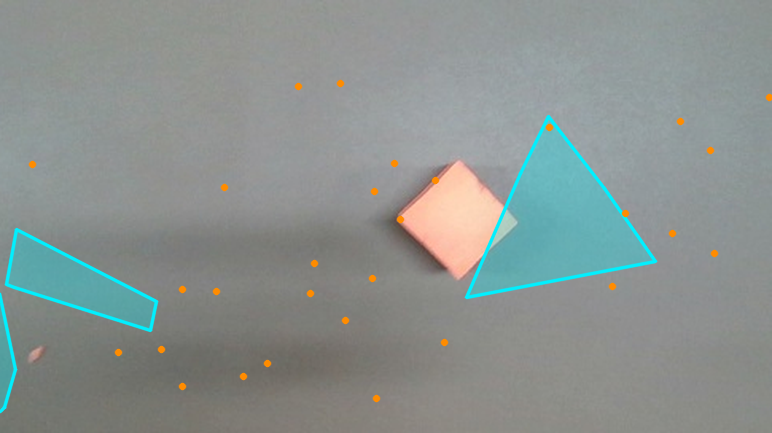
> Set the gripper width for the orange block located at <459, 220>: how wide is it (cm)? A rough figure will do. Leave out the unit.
7
